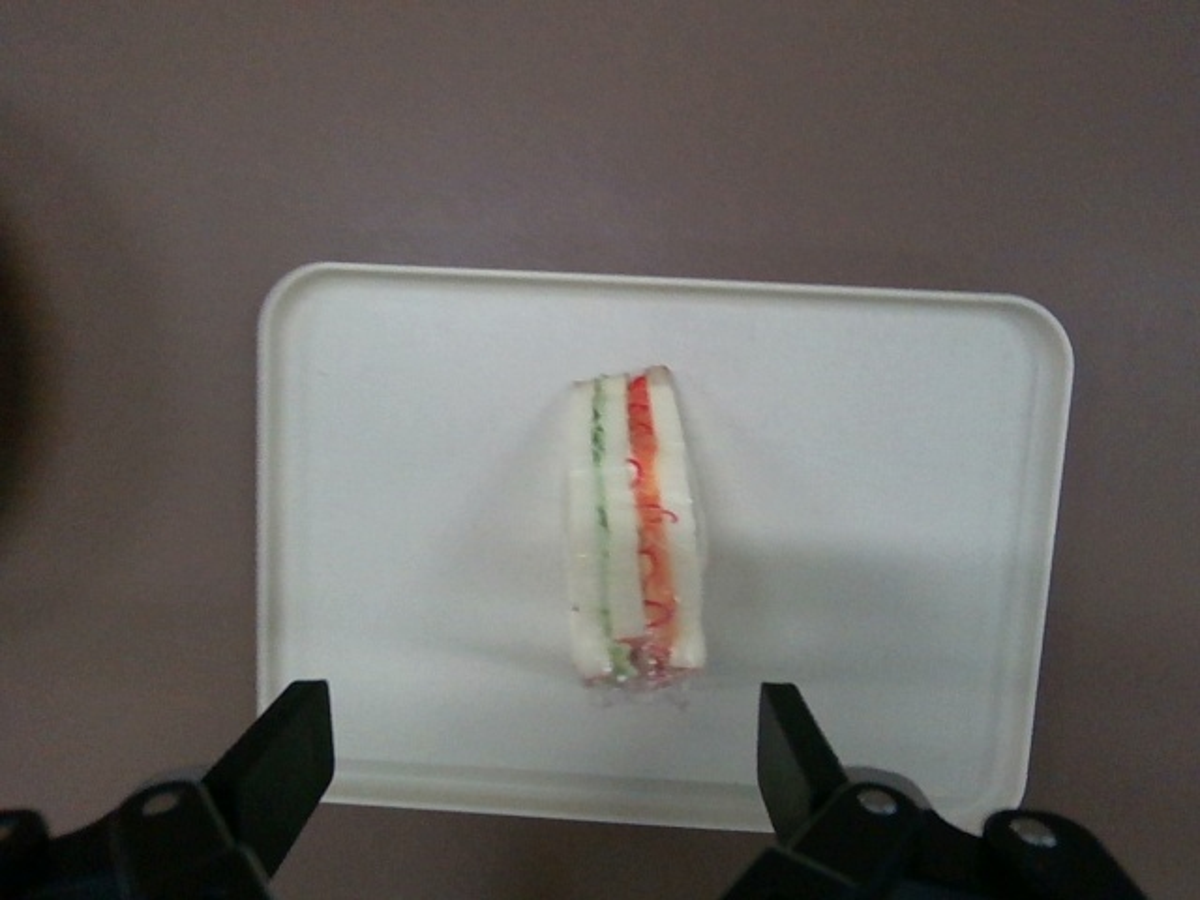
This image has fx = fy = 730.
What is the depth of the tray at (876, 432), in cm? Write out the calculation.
Real size ≈ 38.1 cm
Edges: (259, 533), (1049, 571)
Size in pixels = √((1049 - 259)² + (571 - 533)²) = 791 px
Depth = focal length · real size / size in pixels = 730 · 38.1 / 791 = 35.2 cm
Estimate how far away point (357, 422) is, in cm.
34.8
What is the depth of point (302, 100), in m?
0.338
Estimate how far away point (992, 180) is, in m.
0.330
